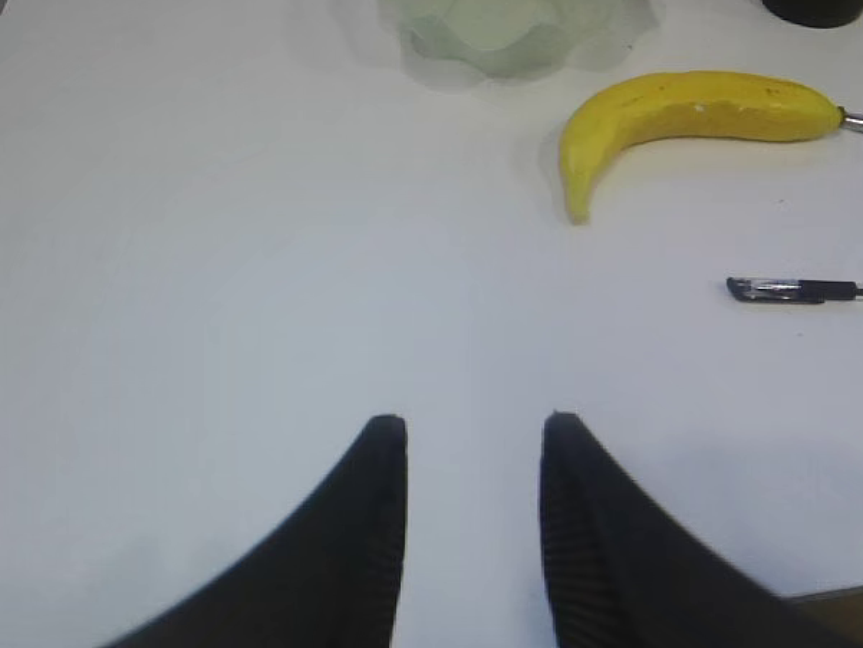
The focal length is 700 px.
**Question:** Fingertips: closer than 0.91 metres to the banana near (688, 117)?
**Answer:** yes

